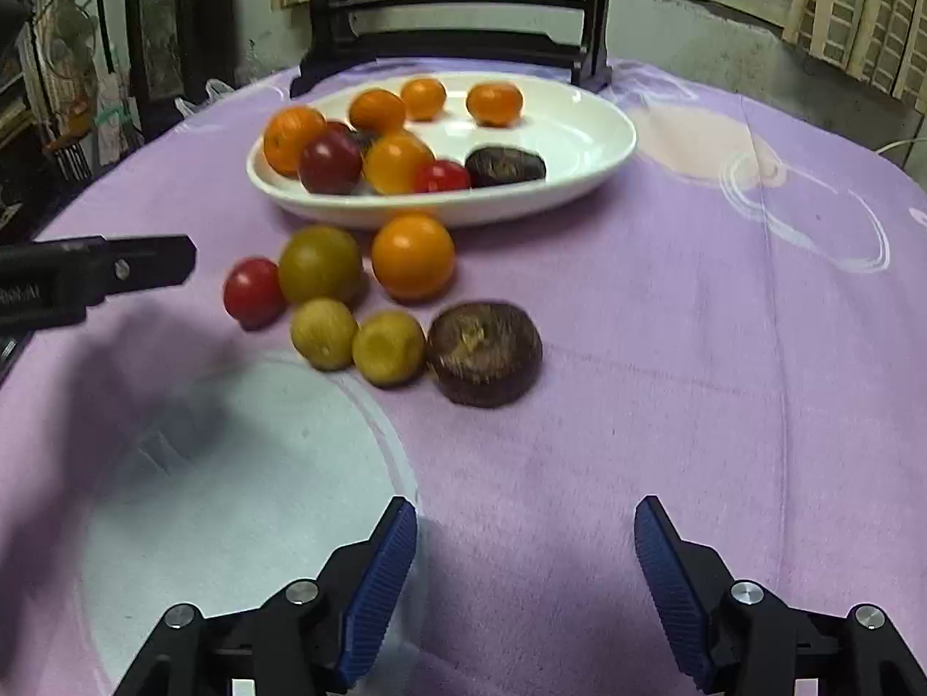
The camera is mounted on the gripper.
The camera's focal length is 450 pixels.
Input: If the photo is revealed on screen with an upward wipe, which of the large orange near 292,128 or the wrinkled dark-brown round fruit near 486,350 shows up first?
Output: the wrinkled dark-brown round fruit
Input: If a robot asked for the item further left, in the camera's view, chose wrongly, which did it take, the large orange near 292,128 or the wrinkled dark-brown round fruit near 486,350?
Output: the wrinkled dark-brown round fruit
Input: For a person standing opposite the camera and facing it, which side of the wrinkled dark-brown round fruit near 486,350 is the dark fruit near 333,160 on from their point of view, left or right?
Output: right
